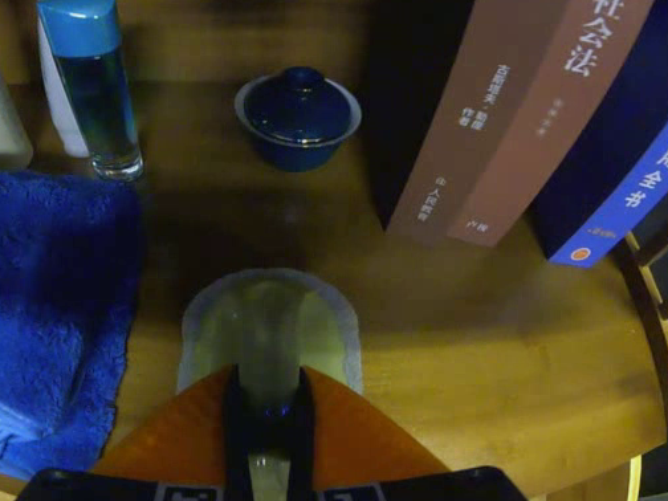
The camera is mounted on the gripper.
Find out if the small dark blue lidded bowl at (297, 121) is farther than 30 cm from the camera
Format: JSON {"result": false}
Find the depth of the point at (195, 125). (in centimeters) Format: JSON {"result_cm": 28.7}
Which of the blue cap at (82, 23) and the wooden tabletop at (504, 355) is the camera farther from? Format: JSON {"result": "wooden tabletop"}
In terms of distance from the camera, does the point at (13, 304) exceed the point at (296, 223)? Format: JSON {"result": false}
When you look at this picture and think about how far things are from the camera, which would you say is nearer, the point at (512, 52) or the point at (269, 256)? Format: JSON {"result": "point at (512, 52)"}
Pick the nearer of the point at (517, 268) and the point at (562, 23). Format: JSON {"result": "point at (562, 23)"}
